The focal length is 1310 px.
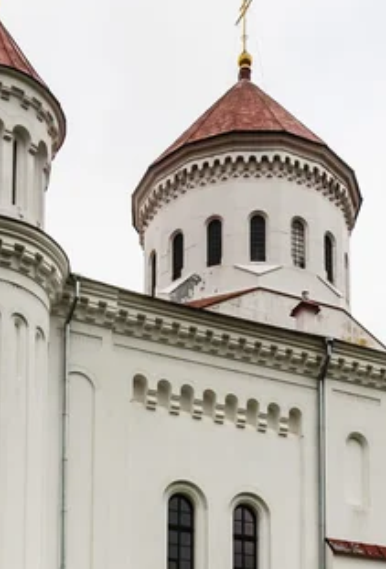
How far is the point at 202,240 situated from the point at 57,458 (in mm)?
12584

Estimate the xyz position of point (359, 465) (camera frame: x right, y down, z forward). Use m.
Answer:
(4.46, 4.85, 35.05)

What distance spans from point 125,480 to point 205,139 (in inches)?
562

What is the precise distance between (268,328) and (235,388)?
6.12 ft

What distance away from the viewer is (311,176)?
41.4 meters

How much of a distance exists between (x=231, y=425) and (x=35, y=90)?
965 cm

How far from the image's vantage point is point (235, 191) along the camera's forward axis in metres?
40.7

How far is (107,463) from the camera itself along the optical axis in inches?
1202

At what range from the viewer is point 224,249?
40274mm

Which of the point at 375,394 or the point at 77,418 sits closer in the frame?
the point at 77,418

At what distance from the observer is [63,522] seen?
29422 mm

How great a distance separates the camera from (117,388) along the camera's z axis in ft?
103

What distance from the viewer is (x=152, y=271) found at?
42.7m

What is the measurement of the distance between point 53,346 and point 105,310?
1.60 meters

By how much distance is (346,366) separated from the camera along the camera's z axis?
116ft

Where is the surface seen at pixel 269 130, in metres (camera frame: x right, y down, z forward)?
(2.37, -4.74, 41.04)

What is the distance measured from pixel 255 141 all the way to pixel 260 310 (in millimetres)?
5905

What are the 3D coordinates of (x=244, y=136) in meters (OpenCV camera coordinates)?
(1.58, -4.58, 41.07)

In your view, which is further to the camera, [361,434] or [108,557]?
[361,434]

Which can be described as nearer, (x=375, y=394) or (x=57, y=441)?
(x=57, y=441)

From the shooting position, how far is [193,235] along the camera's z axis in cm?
4100
